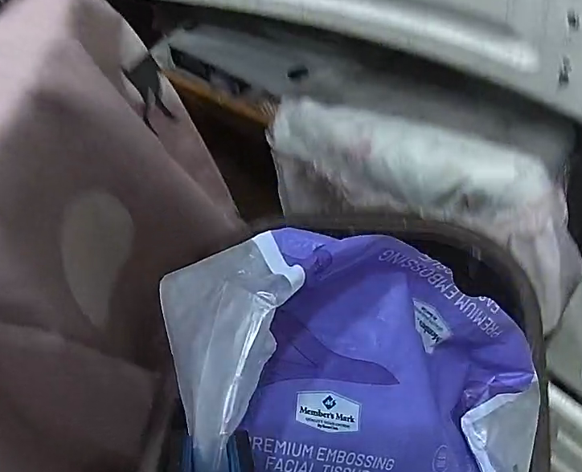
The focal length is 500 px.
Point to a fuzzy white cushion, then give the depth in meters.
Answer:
(420, 169), 0.455 meters

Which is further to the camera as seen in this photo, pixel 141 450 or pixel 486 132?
pixel 486 132

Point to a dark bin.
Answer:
(528, 322)

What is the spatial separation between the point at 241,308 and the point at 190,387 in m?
0.024

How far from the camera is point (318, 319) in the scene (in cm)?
14.5

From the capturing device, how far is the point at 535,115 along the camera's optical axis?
0.444m

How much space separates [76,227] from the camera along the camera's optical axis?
0.204 metres

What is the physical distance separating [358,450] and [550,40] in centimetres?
31.8

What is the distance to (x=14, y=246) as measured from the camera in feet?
0.494

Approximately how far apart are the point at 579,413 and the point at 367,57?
51.0cm

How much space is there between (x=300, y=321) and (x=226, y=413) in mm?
42

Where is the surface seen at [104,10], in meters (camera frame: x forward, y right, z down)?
(0.274, -0.109, -0.147)

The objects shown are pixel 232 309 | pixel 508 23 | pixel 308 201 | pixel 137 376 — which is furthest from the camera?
pixel 308 201

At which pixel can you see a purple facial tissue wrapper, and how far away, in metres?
(371, 402), 0.134 metres

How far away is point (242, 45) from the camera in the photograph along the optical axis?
2.425 feet

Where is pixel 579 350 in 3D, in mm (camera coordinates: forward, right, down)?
(454, 314, 105)

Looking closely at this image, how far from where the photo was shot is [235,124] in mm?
726

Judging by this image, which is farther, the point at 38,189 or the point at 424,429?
the point at 38,189

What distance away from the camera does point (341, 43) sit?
2.207 feet

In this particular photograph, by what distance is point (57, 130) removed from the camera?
17.8cm
